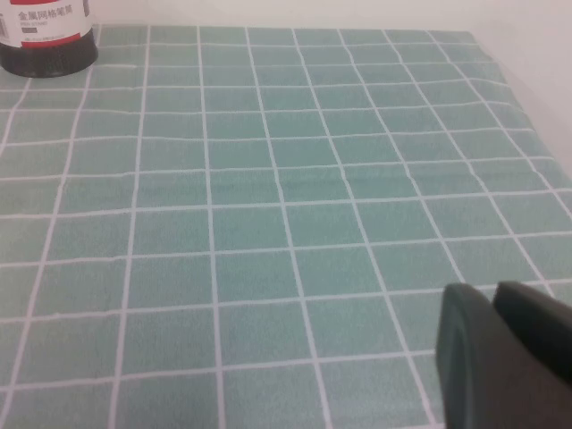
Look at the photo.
Operator: Which object lies further away from the lens, the surface at (x=242, y=309) or the surface at (x=115, y=160)?
Robot: The surface at (x=115, y=160) is more distant.
Operator: Is the separation between the surface at (x=60, y=299) and the camera under 40 cm?
Robot: Yes
Operator: Tell me: the surface at (x=277, y=74) or the surface at (x=365, y=276), which is nearer the camera?
Robot: Looks like the surface at (x=365, y=276).
Operator: Measure the surface at (x=242, y=309) to the surface at (x=281, y=214), straight line.
Robot: About 8.4 cm apart.
